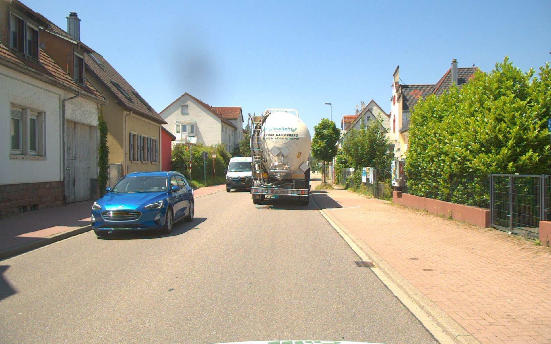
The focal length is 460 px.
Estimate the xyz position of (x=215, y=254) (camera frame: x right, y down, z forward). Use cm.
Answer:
(-119, 150, 855)

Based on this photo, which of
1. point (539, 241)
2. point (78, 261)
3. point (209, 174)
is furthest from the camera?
point (209, 174)

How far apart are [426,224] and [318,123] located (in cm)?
2312

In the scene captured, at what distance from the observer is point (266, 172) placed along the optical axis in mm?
18584

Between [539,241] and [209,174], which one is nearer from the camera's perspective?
[539,241]

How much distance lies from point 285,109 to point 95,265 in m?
12.1

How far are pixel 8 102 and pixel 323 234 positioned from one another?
10.8 metres

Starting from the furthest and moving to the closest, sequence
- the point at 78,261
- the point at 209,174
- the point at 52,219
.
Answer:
the point at 209,174 → the point at 52,219 → the point at 78,261

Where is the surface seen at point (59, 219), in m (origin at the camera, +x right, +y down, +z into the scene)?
(-6.67, 1.45, 14.04)

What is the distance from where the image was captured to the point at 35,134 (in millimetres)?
16586

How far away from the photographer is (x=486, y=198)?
11.8 meters

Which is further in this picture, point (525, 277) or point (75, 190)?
point (75, 190)

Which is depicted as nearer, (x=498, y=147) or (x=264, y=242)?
(x=264, y=242)

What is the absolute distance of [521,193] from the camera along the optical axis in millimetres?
11322

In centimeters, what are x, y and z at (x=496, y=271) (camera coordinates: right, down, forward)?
(318, 144, 681)

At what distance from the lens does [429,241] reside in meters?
9.65

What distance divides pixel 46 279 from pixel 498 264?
272 inches

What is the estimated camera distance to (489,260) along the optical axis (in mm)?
7615

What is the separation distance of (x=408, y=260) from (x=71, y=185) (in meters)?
16.7

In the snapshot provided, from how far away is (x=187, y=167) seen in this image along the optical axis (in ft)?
124

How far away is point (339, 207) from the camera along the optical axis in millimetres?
18830

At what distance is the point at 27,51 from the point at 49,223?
6.82m

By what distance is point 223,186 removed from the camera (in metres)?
40.9
